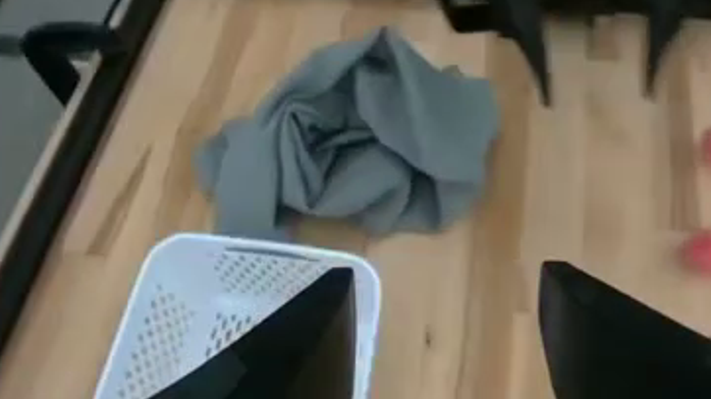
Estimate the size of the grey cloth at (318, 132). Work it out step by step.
Physical size ≈ 22.5 cm
Edges: (213, 137), (496, 126)
Size in pixels = sqrt((496 - 213)^2 + (137 - 126)^2) = 283 px
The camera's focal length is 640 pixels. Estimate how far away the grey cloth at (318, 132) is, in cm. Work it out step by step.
Distance = focal length * physical size / size in pixels = 640 * 22.5 / 283 = 50.9 cm
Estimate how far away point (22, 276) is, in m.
0.476
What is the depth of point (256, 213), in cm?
45.5
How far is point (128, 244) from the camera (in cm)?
49.5
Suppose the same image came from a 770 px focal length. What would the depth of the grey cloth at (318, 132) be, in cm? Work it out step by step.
Distance = focal length * physical size / size in pixels = 770 * 22.5 / 283 = 61.2 cm
